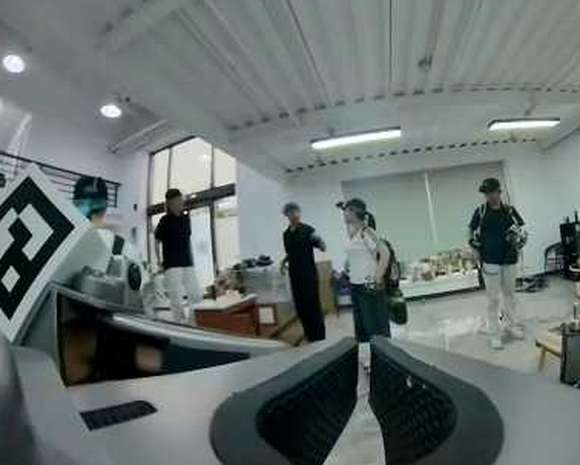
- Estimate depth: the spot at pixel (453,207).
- ~11.7 feet
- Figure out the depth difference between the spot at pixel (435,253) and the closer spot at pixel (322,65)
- ~6.1 feet
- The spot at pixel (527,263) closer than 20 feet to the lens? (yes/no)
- Yes
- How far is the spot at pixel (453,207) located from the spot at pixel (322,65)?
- ~11.3 feet
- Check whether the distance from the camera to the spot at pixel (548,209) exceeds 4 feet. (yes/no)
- Yes
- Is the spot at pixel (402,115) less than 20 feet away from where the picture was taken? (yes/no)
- Yes
